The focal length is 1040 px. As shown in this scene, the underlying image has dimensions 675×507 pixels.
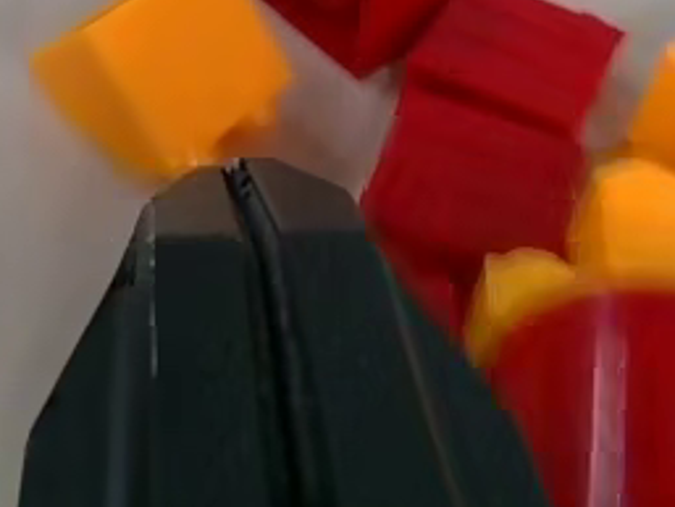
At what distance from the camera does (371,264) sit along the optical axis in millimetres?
73

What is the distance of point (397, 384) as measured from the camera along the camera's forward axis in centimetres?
6.6

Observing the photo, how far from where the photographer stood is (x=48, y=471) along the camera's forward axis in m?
0.063

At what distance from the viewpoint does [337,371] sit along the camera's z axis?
6.5 cm

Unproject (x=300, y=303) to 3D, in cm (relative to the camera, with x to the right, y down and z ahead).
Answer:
(-0.3, 0.3, 6.8)

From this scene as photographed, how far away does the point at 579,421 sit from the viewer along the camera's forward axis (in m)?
0.091

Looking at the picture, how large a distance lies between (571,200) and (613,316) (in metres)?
0.043

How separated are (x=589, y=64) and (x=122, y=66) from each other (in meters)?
0.074

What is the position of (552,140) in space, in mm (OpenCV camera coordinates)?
(30, -16, 152)

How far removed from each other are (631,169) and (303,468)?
0.273ft

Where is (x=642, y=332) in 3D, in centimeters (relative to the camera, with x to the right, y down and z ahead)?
(2.6, 0.7, 9.7)

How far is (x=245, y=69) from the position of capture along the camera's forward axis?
6.00 inches

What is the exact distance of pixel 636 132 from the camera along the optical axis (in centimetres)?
16.3

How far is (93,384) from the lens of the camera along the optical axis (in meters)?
0.065

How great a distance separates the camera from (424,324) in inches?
2.82
